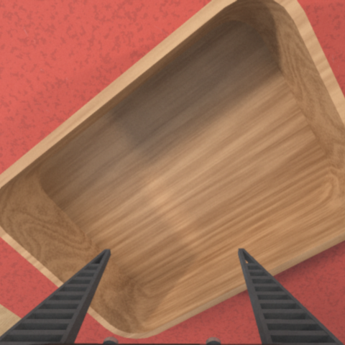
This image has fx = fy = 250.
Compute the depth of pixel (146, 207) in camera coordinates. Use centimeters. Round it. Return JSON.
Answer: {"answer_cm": 27}
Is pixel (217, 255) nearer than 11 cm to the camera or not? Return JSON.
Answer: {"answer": false}
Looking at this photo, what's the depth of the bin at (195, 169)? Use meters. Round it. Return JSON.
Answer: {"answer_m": 0.25}
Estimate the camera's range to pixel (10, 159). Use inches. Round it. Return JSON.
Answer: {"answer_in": 10}
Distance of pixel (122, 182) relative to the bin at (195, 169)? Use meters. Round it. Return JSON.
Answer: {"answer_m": 0.08}
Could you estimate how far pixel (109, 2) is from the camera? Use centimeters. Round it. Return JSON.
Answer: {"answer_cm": 21}
